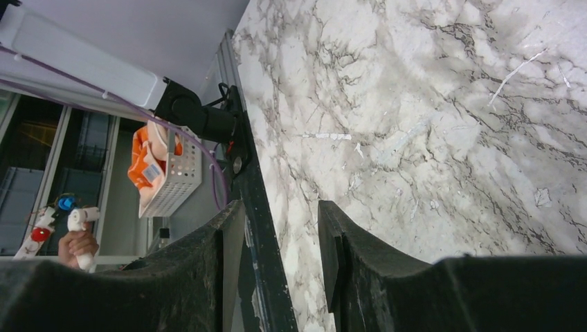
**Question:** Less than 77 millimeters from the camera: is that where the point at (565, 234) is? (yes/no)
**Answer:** No

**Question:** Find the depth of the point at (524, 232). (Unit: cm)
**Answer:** Around 18.2 centimeters.

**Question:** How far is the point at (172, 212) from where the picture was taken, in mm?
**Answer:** Roughly 839 millimeters from the viewpoint.

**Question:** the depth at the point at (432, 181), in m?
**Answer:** Looks like 0.236 meters.

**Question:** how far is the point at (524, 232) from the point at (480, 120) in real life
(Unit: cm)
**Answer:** Just about 8.0 centimeters.

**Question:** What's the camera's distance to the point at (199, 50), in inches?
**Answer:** It's about 29.3 inches away.

